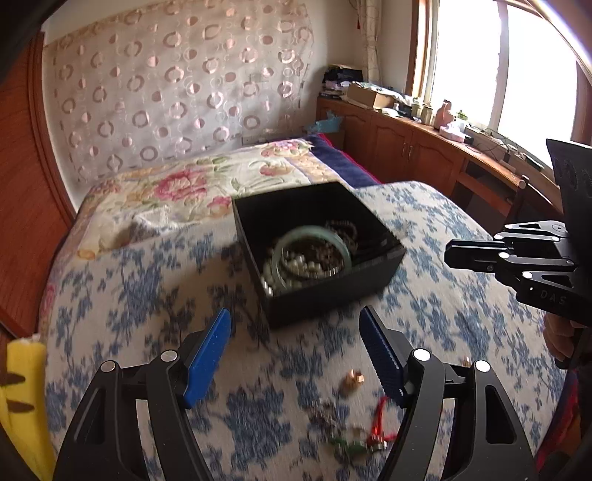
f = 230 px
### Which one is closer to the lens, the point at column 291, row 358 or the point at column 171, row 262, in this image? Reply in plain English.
That would be the point at column 291, row 358.

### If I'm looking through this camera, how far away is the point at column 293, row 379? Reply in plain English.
The camera is 0.156 meters from the point at column 293, row 379.

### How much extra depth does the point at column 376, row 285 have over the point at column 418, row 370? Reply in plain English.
Something like 0.137 meters.

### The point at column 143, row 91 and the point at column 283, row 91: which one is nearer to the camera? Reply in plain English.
The nearer one is the point at column 143, row 91.

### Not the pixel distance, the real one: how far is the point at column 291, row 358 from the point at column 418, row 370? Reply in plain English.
0.123 meters

